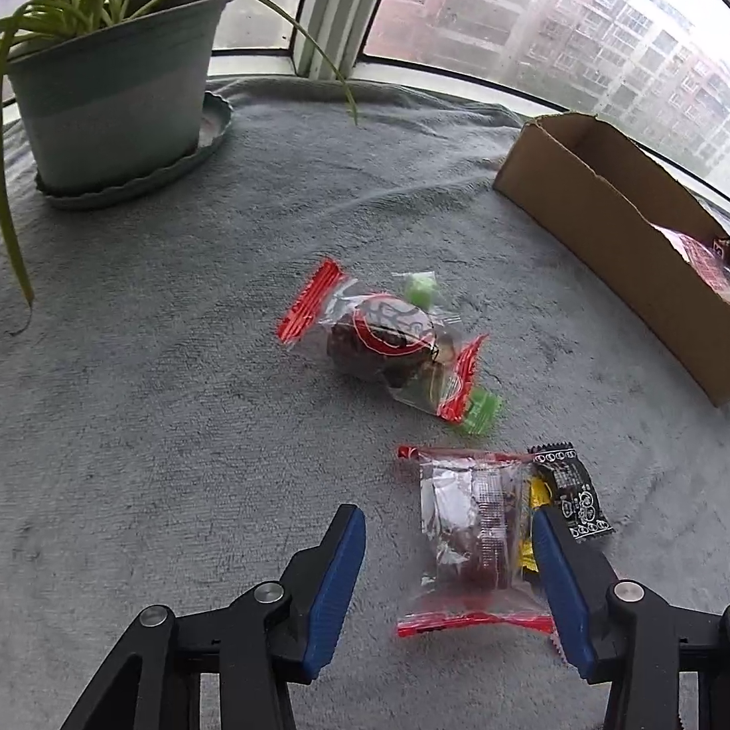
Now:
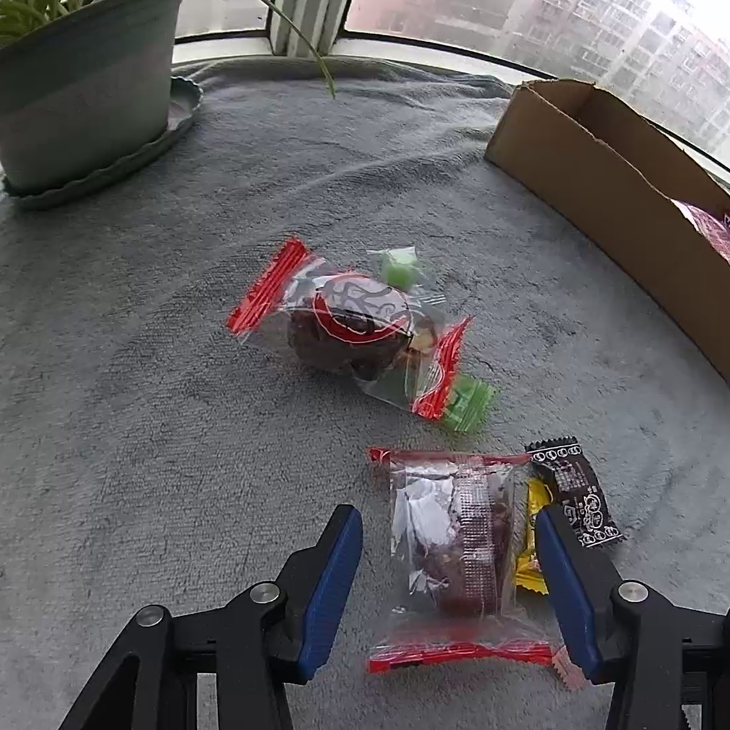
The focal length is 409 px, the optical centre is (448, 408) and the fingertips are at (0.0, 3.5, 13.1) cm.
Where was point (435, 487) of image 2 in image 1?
[457, 477]
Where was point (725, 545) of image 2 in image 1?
[706, 544]
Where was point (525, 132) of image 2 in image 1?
[531, 166]
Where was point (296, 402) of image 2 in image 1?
[331, 404]
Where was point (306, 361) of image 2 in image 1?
[341, 369]
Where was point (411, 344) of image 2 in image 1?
[436, 358]
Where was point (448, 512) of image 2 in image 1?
[469, 498]
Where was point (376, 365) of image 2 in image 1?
[403, 375]
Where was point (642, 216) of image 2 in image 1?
[634, 245]
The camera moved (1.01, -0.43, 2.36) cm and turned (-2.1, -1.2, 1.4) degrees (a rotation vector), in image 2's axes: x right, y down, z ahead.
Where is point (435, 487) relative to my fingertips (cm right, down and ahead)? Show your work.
Same point in image 1: (457, 477)
Lens distortion: small
Corrected for the turn = (457, 477) rotated by (2.1, 1.2, -1.4) degrees = (467, 461)
Disparity in x = 467 − 435 = 32 px
Pixels from centre = 467 − 448 = 19 px
Depth = (focal length × move right − pixels from centre × move ahead) / disparity = (409 × 1.01 − 19 × 2.36) / 32 = (413.09 − 44.84) / 32 = 368.25 / 32 = 11.5 cm
Right of the camera = (x − centre x) × depth / focal length = (435 − 448) × 11.5 / 409 = -0.4 cm
Down from the camera = (y − centre y) × depth / focal length = (487 − 408) × 11.5 / 409 = 2.2 cm
From the fingertips = (right, down, depth) − fingertips = (-0.4, 2.2, 11.5) − (0.0, 3.5, 13.1) = (-0.4, -1.3, -1.6) cm
Between the fingers? maybe
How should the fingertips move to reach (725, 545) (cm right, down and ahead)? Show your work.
Same point in image 1: (706, 544)
Lens distortion: too large to triangulate
Estimated depth ≈ 18.0 cm
Right of the camera ≈ 15.4 cm
Down from the camera ≈ 7.6 cm
From the fingertips = (right, down, depth) − fingertips = (15.4, 7.6, 18.0) − (0.0, 3.5, 13.1) = (15.4, 4.1, 4.9) cm
Between the fingers? no
